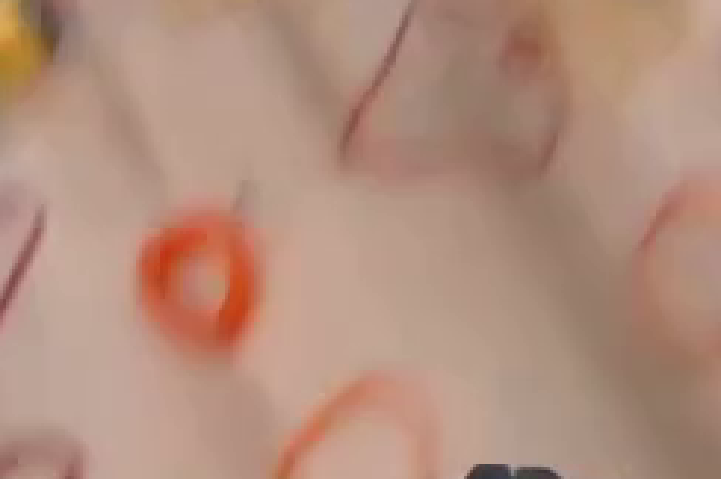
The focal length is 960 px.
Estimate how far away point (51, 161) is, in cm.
41.7
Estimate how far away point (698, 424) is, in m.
0.319
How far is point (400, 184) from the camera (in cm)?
38.2
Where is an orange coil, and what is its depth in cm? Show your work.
Position in the image: (379, 394)
Edge pixels: (276, 465), (438, 465)
Size in pixels = 438 - 276 = 162 px
Physical size ~ 5.8 cm
Depth = focal length * physical size / size in pixels = 960 * 5.8 / 162 = 34.4 cm
